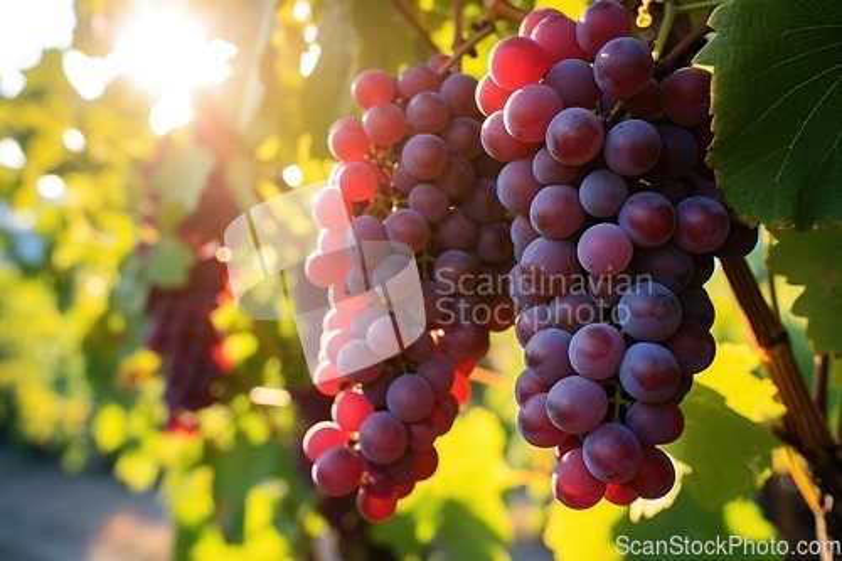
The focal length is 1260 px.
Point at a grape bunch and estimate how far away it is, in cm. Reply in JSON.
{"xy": [381, 243], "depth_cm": 44.0}
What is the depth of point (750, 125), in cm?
39.1
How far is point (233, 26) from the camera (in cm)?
58.4
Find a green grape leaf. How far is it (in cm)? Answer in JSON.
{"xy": [721, 450], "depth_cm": 50.2}
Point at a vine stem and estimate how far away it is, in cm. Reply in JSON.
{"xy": [778, 361], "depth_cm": 48.6}
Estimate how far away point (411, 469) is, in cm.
43.2
